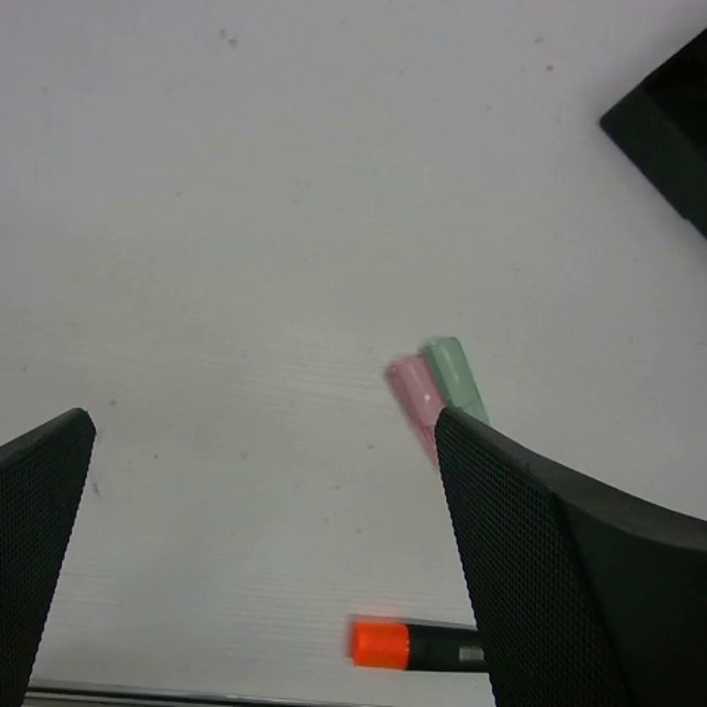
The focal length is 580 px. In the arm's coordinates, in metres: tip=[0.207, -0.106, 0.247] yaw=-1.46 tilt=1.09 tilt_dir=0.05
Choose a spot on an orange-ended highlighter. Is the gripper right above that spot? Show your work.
Orange-ended highlighter: pixel (398, 644)
Going straight down, the gripper lands at: (229, 481)
Gap right in the image ≈ 0.106 m
Gap up in the image ≈ -0.099 m
Image right, in the arm's axes = (cos(yaw), sin(yaw)) = (cos(-1.46), sin(-1.46)) = (0.111, -0.994)
Image up, in the arm's axes = (-sin(yaw), cos(yaw)) = (0.994, 0.111)
Move = gap right × image right + gap up × image up = 0.106 × (0.111, -0.994) + (-0.099) × (0.994, 0.111) = (-0.087, -0.116) m
Goal = tip + move = (0.207, -0.106) + (-0.087, -0.116) = (0.120, -0.222) m
Distance to move = √((-0.087)² + (-0.116)²) = 0.145 m
Lined up (within 0.02 m)? 0.145 ≥ 0.02, so no
